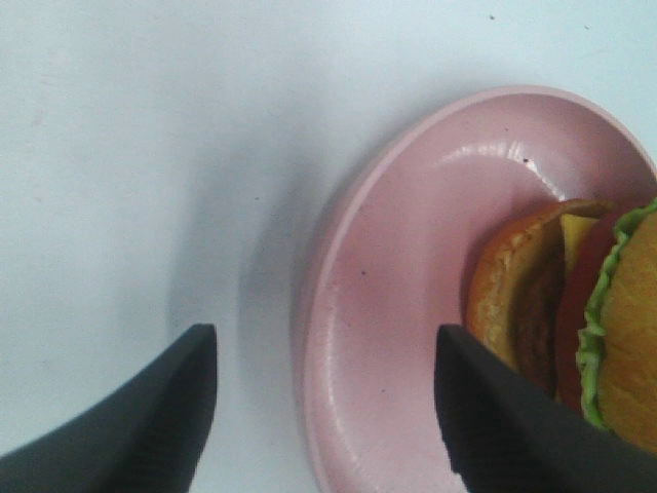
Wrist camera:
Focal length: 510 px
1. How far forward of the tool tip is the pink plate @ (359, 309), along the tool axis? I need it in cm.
6.8cm
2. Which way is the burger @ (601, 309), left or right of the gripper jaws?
right
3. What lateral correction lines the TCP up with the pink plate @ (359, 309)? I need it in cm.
1.3cm right
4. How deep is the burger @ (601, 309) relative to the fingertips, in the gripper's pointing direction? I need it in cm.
4.6cm
